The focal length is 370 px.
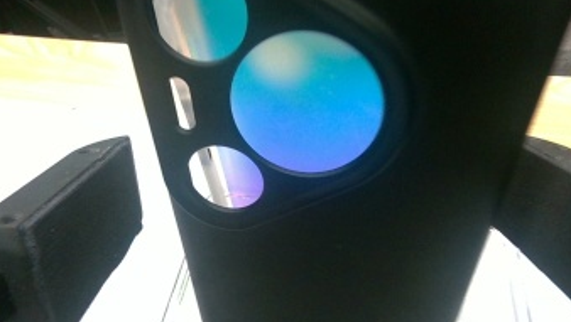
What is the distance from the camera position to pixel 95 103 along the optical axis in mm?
306

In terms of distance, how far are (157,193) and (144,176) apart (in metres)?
0.02

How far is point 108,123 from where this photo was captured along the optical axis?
258mm

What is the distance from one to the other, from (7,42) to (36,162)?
8.48 inches

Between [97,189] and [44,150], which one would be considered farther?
[44,150]

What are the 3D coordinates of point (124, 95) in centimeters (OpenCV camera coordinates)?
(-13.5, -5.5, 30.8)

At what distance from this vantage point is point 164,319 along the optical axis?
0.575ft

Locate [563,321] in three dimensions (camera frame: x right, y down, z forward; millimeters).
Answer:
(119, 69, 156)

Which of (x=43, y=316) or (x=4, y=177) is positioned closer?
(x=43, y=316)

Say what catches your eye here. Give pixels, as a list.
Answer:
- black phone case (337, 290)

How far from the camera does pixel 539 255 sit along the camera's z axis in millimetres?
76

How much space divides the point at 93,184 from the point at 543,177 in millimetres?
90

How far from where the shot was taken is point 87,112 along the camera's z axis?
10.54 inches

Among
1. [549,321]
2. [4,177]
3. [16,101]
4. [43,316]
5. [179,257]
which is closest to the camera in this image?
[43,316]

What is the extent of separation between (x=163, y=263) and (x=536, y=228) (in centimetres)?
16.9

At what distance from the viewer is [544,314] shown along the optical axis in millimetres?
159

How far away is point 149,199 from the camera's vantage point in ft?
0.71

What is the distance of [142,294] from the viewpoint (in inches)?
7.24
